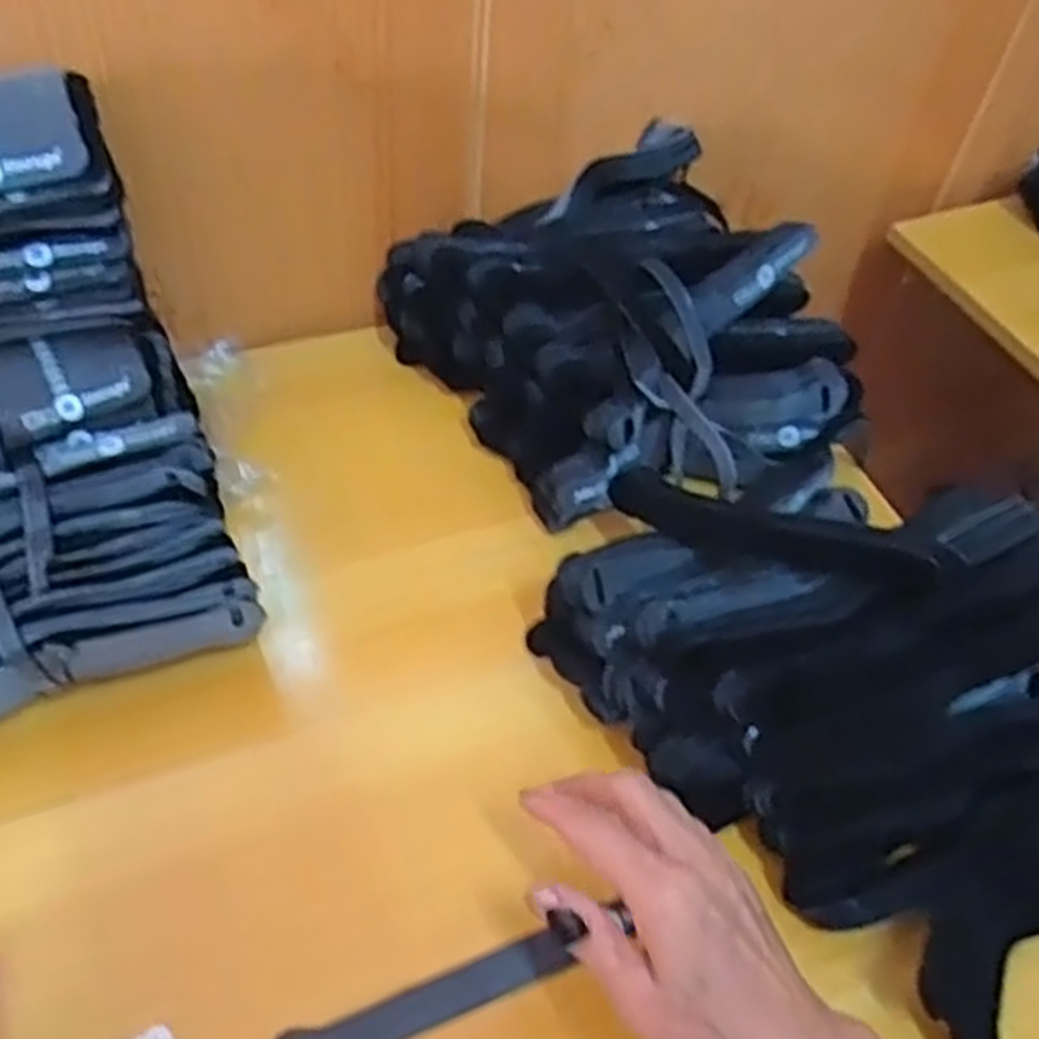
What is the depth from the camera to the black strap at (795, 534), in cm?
50.6
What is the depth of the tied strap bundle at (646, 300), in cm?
63.2
